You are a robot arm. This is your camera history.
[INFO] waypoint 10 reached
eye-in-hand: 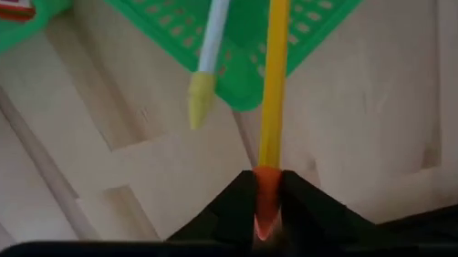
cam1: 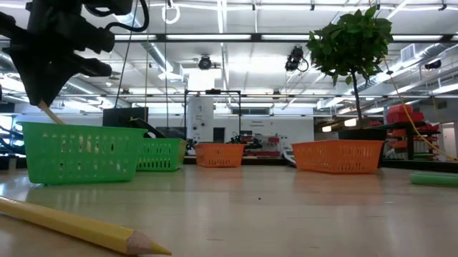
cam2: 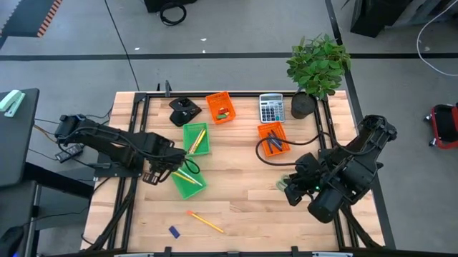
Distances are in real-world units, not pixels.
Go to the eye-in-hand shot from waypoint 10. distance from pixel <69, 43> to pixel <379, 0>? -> ~7.4 inches
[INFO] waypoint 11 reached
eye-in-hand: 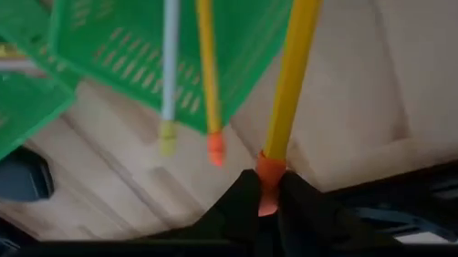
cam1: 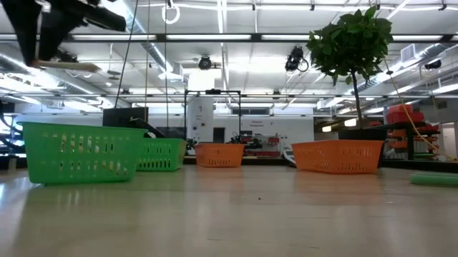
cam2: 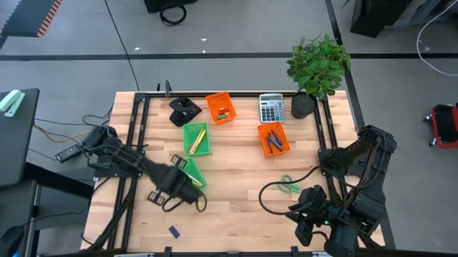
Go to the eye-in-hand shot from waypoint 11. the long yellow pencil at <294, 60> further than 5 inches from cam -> no
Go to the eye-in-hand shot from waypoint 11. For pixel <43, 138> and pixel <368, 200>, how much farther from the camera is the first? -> ~1.7 inches
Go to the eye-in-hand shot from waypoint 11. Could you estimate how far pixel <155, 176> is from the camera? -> ~12.8 inches
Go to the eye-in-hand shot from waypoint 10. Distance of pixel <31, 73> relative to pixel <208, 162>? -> ~5.0 inches
